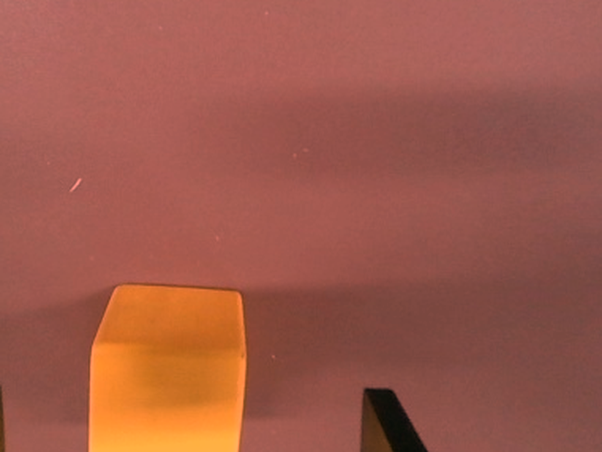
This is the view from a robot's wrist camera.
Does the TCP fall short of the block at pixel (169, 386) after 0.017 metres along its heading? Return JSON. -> {"answer": true}
